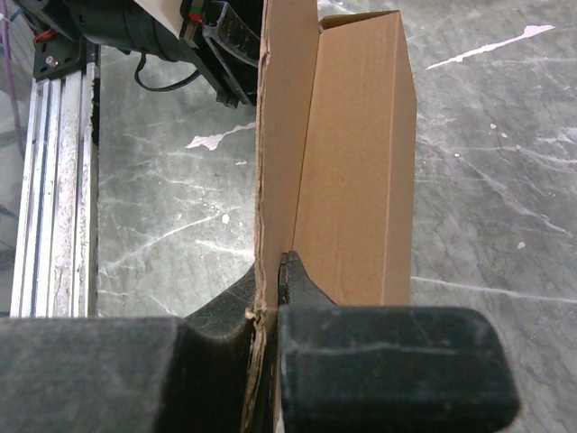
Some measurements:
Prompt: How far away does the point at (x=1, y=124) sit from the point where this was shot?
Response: 0.43 m.

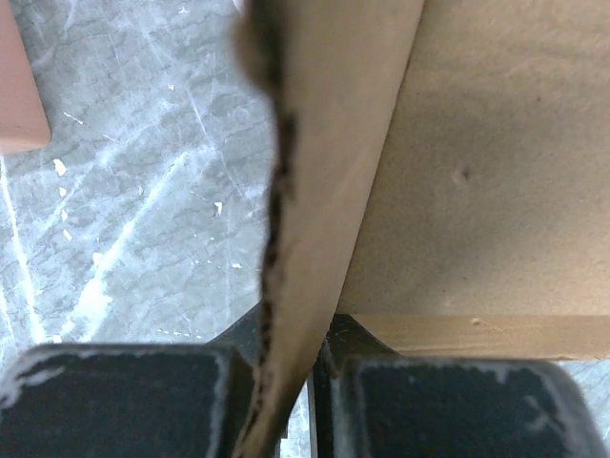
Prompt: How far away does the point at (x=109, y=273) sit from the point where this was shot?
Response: 0.18 m.

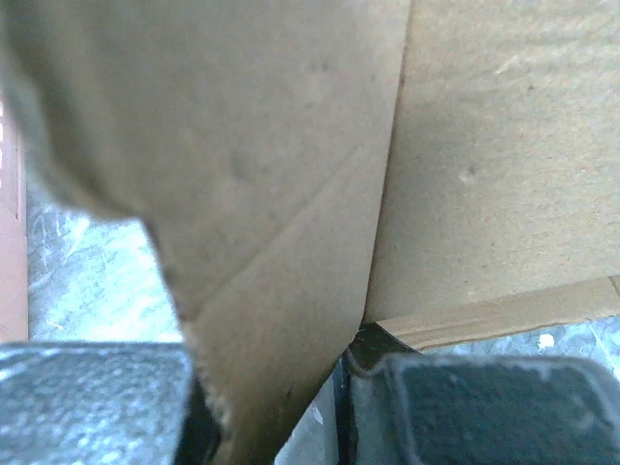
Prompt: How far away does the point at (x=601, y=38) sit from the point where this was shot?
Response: 0.06 m.

